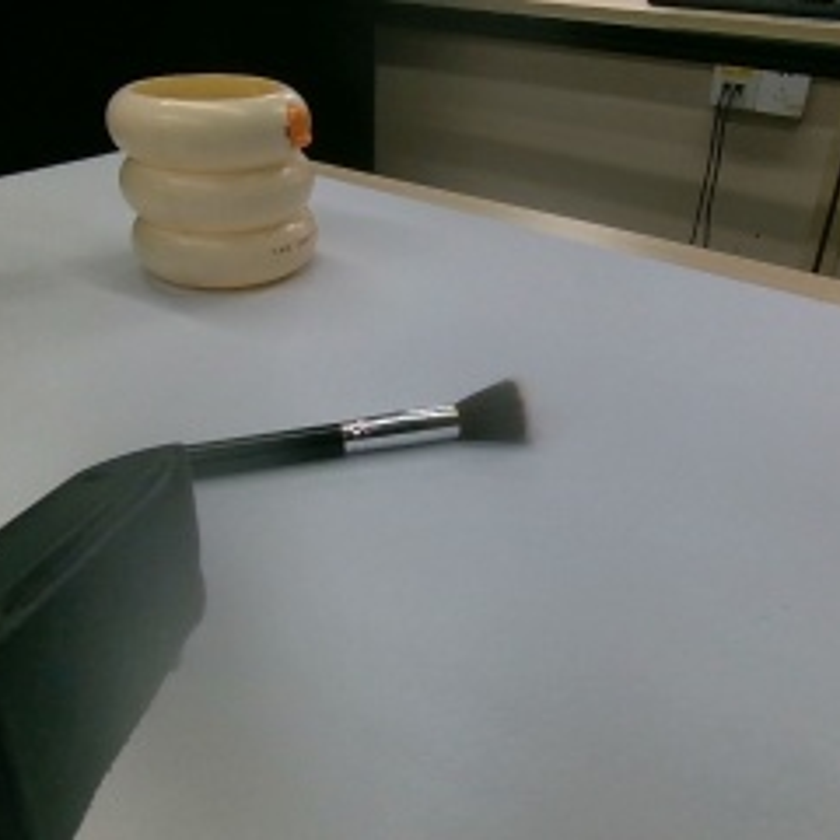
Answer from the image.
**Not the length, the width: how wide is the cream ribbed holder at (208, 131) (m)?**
roughly 0.097 metres

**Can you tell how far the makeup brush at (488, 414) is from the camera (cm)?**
roughly 30.3 centimetres

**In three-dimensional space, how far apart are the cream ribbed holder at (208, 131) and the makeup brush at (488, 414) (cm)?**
roughly 20.6 centimetres

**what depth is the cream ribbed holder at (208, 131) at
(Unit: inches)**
roughly 14.5 inches

